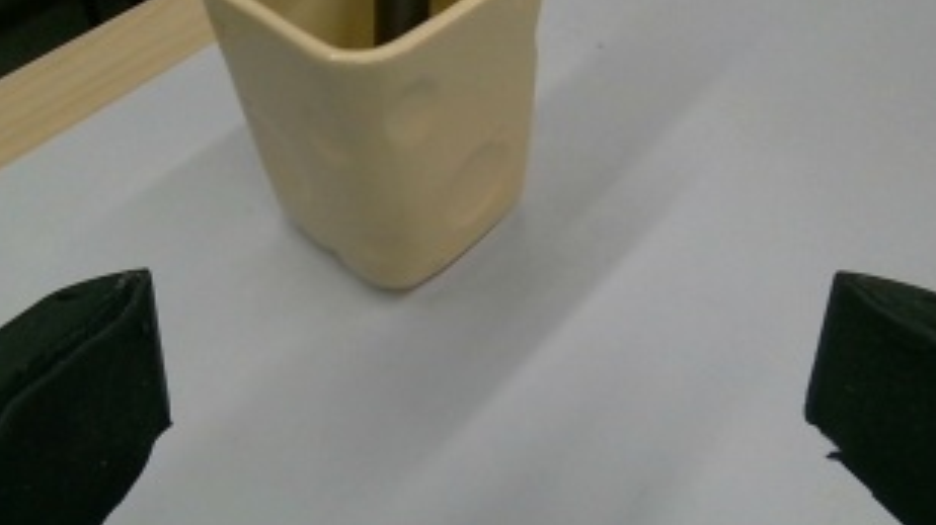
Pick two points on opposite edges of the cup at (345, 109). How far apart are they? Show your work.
Actual size ≈ 9.5 cm
Opposite edges: (244, 109), (533, 109)
Apparent size = 533 - 244 = 289 px
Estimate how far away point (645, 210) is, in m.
0.269
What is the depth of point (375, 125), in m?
0.178
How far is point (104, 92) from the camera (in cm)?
36.2
